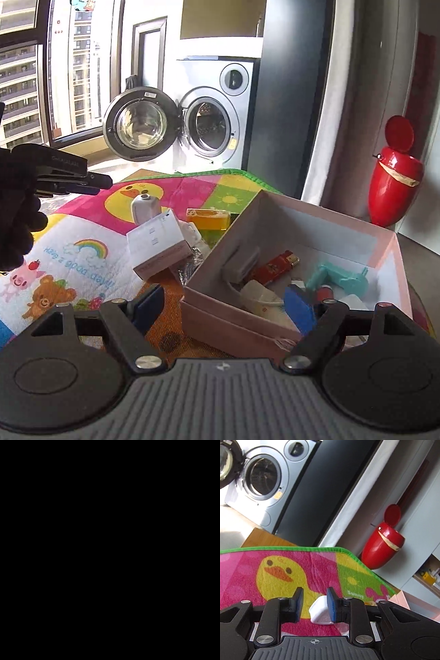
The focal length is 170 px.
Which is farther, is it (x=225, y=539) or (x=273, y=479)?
(x=273, y=479)

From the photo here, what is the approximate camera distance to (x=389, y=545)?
117.6cm

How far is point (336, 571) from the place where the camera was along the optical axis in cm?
36.2

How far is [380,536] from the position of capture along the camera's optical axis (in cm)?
121.2

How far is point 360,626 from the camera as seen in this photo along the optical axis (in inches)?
2.89

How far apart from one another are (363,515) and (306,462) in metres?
0.630

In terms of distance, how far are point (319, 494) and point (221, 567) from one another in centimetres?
101.8

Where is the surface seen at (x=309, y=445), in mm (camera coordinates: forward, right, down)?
(989, -129, -716)

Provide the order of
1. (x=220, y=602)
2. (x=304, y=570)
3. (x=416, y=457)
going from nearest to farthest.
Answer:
(x=220, y=602), (x=304, y=570), (x=416, y=457)

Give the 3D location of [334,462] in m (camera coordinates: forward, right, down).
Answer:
(1.024, 0.038, -0.589)

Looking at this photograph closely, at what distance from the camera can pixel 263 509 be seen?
1231mm

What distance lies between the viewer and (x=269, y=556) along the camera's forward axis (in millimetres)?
277

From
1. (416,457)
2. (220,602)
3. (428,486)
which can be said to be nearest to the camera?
(220,602)

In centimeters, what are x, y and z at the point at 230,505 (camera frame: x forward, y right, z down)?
(126.9, -87.2, -39.9)

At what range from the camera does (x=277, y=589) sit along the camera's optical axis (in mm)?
230

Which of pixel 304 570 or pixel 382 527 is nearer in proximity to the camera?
pixel 304 570

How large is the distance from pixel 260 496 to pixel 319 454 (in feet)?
1.861

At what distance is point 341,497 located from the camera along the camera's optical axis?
1114 mm

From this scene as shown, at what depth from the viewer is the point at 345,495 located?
43.96 inches

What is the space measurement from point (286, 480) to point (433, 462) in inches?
60.32

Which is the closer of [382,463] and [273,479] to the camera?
[382,463]

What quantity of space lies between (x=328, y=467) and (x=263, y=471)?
0.570 m

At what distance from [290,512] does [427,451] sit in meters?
1.322
